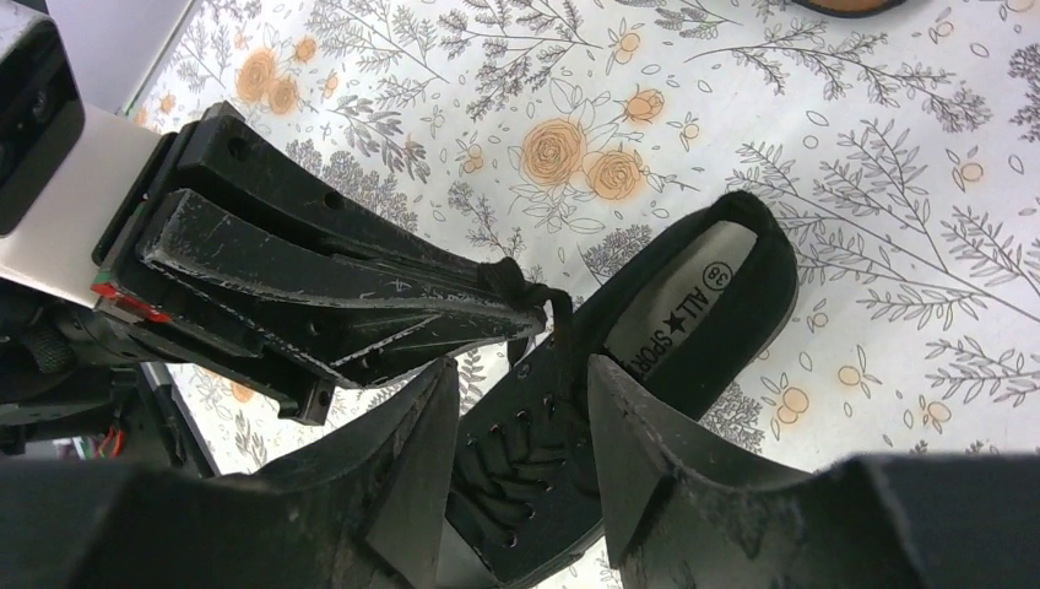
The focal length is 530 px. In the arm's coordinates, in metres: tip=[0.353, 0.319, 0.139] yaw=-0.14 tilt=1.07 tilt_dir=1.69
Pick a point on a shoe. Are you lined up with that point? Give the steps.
Shoe: pixel (691, 307)
Where the gripper would land, going straight down: (637, 369)
Error right in the picture ≈ 0.029 m
Error up in the picture ≈ 0.027 m
Picture right, in the arm's axes = (cos(yaw), sin(yaw)) = (cos(-0.14), sin(-0.14)) = (0.990, -0.140)
Picture up, in the arm's axes = (-sin(yaw), cos(yaw)) = (0.140, 0.990)
Move = error right × picture right + error up × picture up = 0.029 × (0.990, -0.140) + 0.027 × (0.140, 0.990) = (0.032, 0.023) m
New position = tip + move = (0.353, 0.319) + (0.032, 0.023) = (0.385, 0.342) m
Length of the move = √(0.032² + 0.023²) = 0.039 m
Lined up (within 0.02 m)? 0.039 ≥ 0.02, so no
